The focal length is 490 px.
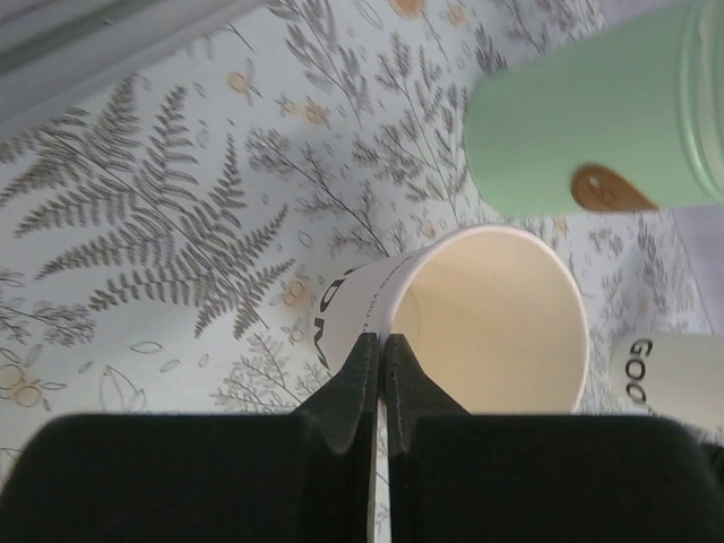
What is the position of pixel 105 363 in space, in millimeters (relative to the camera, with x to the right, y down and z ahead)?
(-110, 40, 215)

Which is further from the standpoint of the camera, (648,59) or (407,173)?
(407,173)

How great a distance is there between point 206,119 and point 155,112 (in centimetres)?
2.2

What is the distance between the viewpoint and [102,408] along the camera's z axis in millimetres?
215

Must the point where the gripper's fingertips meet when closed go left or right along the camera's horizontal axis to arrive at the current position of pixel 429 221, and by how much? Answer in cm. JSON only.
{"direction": "right", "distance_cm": 3.5}

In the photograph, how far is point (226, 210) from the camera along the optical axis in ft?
0.79

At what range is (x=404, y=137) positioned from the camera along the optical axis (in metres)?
0.29

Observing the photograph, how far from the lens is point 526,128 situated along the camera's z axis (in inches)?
10.81

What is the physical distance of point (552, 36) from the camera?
0.36 m

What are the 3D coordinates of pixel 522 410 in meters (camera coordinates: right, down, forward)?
(0.061, 0.053, 0.181)

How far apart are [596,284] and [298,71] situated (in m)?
0.30

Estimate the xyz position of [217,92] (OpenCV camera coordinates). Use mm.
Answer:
(-68, -85, 237)

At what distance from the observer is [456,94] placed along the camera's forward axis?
0.31 meters

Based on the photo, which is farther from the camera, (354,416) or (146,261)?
(146,261)

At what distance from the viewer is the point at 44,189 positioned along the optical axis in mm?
203

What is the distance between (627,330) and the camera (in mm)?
428

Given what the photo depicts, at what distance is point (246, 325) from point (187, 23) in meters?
0.14

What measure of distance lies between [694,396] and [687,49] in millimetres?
264

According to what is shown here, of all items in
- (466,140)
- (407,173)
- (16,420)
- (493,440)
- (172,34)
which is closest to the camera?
(493,440)

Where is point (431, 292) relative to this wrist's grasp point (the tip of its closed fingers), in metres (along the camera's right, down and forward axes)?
(0.024, -0.011, 0.068)

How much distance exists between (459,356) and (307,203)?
11.5 cm

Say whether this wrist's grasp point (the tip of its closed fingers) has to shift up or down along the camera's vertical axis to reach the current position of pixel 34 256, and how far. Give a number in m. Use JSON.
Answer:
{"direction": "up", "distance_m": 0.026}

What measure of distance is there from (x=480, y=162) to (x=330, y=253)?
11.9 centimetres

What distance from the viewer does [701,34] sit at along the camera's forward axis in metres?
0.20

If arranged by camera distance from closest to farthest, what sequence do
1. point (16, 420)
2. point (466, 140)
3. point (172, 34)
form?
1. point (16, 420)
2. point (172, 34)
3. point (466, 140)

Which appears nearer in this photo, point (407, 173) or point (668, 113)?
point (668, 113)

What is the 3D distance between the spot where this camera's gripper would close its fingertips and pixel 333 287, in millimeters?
104
